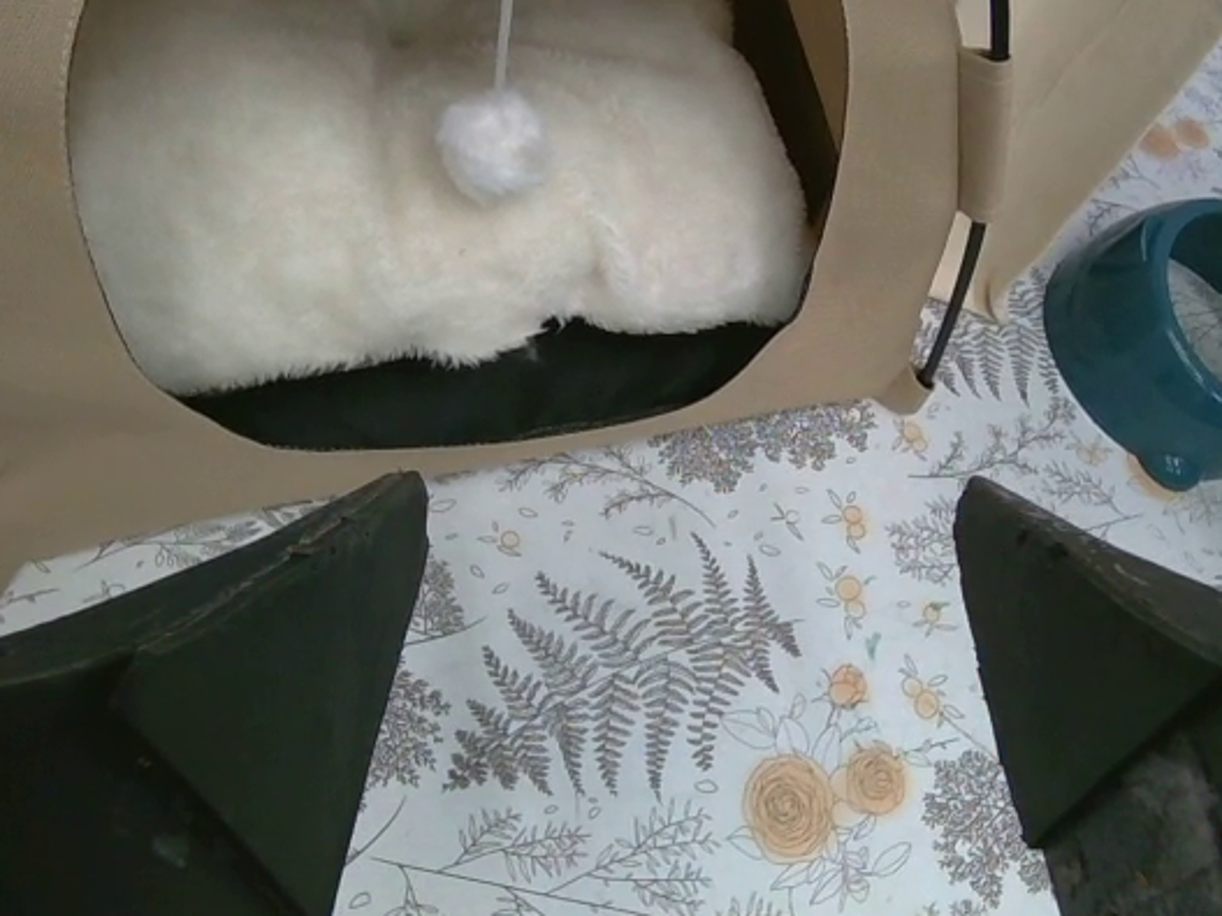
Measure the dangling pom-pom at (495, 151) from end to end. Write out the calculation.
Real size ≈ 3.6 cm
Edge pixels: (476, 95), (510, 196)
Apparent size = √((510 - 476)² + (196 - 95)²) = 107 px
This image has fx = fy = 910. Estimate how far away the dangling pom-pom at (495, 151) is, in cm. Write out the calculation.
Distance = focal length × real size / apparent size = 910 × 3.6 / 107 = 30.6 cm
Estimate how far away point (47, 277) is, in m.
0.236
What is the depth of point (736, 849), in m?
0.354
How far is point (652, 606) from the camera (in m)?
0.389
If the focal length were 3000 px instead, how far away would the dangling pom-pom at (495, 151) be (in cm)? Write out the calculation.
Distance = focal length × real size / apparent size = 3000 × 3.6 / 107 = 100.9 cm
